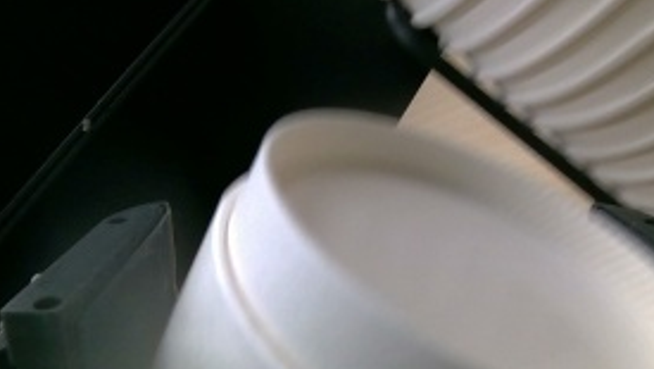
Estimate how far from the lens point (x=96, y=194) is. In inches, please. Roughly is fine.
Point (x=96, y=194) sits about 45 in away.

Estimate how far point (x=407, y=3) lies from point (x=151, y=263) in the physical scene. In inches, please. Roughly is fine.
About 4 in, straight-line.

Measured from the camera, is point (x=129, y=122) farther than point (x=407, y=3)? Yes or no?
Yes

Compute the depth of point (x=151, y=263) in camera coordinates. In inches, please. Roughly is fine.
Close to 3 in.

